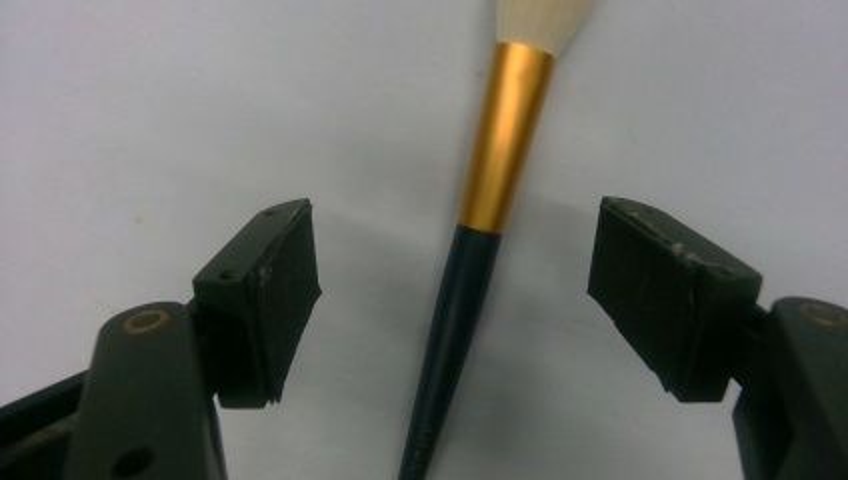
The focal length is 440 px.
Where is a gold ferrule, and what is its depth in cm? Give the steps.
Pixel: (523, 65)
Opposite edges: (481, 231), (527, 46)
Size in pixels = √((527 − 481)² + (231 − 46)²) = 191 px
Physical size ≈ 4.6 cm
Depth = focal length × physical size / size in pixels = 440 × 4.6 / 191 = 10.6 cm
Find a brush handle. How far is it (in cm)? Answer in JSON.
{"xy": [475, 245], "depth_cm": 11.3}
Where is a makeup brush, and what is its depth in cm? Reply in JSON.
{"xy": [537, 23], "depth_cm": 10.3}
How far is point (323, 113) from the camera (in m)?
0.122
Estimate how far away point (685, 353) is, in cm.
7.1
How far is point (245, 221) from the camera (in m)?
0.131
